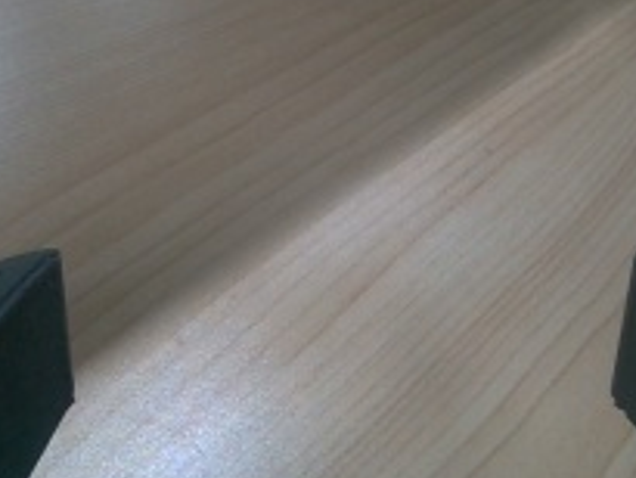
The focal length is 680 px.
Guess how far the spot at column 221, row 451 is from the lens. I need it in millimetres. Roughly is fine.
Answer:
Depth: 138 millimeters.
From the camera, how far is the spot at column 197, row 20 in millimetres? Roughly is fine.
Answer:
234 millimeters from the camera.
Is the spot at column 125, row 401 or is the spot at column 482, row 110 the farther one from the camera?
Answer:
The spot at column 482, row 110 is more distant.
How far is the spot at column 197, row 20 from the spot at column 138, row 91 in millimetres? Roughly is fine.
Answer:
They're about 44 millimeters apart.
